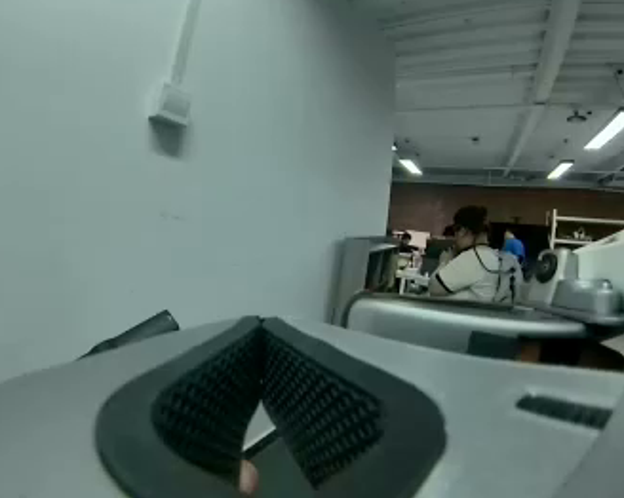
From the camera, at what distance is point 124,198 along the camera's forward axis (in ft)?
1.765

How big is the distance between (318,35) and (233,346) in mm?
1388

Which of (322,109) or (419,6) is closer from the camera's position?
(322,109)

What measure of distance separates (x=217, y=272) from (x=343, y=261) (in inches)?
31.69

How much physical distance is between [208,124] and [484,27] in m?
2.251

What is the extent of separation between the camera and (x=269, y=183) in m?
0.962

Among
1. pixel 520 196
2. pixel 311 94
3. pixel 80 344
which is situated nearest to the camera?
pixel 80 344

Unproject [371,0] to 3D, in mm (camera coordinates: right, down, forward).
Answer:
(413, -1412, 1292)

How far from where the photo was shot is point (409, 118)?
140.44 inches

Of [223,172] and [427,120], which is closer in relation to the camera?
[223,172]

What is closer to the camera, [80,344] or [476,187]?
[80,344]

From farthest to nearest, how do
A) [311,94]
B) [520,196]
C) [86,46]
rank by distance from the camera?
[520,196]
[311,94]
[86,46]

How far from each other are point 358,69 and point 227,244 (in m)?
1.325

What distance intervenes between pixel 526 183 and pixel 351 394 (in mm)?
6772

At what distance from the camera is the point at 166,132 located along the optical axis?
58.5 cm

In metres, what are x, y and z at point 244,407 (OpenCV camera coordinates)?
(-0.024, 0.062, 0.106)

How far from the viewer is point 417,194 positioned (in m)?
5.739

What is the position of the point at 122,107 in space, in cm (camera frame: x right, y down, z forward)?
(-40.2, -29.2, 47.7)

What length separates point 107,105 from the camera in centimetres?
44.8

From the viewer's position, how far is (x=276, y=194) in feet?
3.313

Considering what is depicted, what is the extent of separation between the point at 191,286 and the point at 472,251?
1455 mm

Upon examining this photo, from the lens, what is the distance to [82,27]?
0.345 metres

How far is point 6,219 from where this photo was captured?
1.120ft
